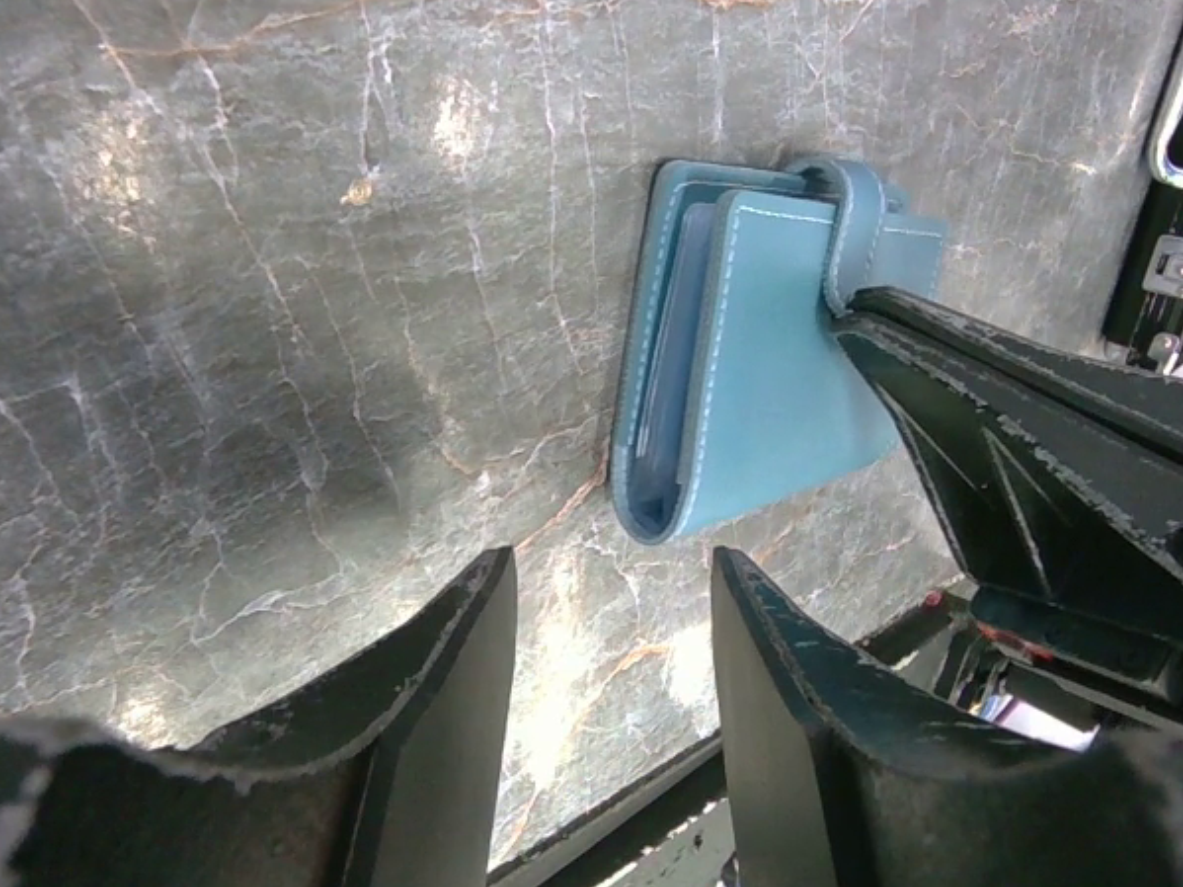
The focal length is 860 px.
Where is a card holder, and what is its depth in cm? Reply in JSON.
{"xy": [753, 417], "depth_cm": 18.4}
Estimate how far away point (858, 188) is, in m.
0.184
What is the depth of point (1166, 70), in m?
0.376
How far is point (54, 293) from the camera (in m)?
0.098
